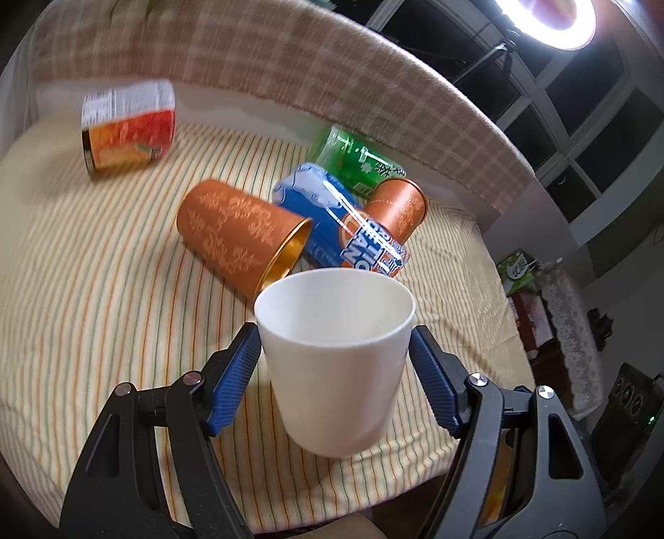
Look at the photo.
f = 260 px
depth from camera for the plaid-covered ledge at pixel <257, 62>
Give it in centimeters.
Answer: 21.3
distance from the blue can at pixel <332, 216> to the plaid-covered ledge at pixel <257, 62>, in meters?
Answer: 0.208
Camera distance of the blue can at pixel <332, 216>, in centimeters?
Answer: 19.7
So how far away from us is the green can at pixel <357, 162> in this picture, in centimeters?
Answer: 28.5
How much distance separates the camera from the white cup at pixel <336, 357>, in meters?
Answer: 0.083
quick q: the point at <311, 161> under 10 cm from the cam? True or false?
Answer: False
